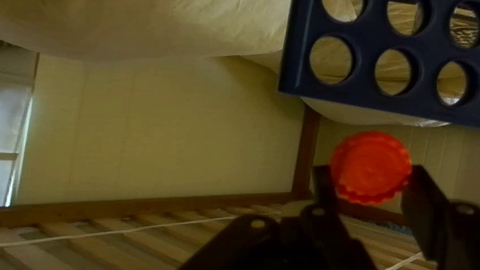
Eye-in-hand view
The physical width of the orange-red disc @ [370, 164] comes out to 3 cm.
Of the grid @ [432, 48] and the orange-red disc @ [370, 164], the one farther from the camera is the grid.
